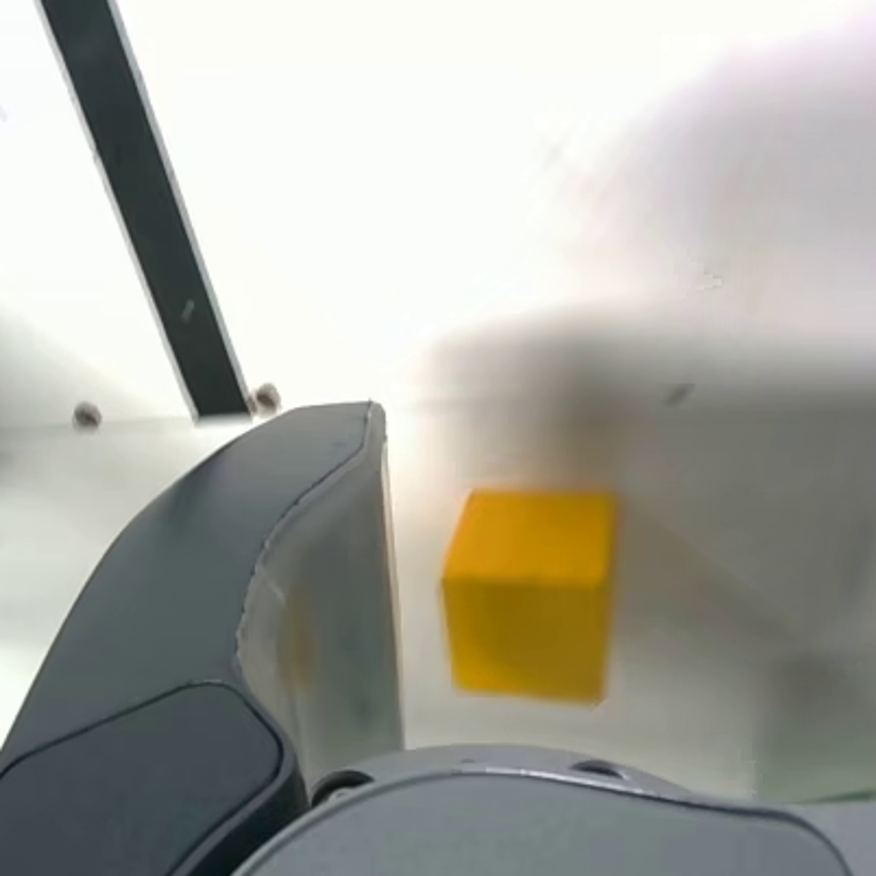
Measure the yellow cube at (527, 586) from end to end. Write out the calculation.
Physical size ≈ 5.3 cm
Edge pixels: (522, 693), (532, 493)
Apparent size = √((532 - 522)² + (693 - 493)²) = 200 px
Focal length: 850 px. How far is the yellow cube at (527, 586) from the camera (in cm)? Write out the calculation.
Distance = focal length · physical size / apparent size = 850 · 5.3 / 200 = 22.5 cm
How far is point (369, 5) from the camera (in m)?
0.181
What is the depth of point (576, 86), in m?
0.178
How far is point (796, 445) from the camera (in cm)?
20.6
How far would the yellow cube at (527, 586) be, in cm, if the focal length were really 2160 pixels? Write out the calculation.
Distance = focal length · physical size / apparent size = 2160 · 5.3 / 200 = 57.2 cm
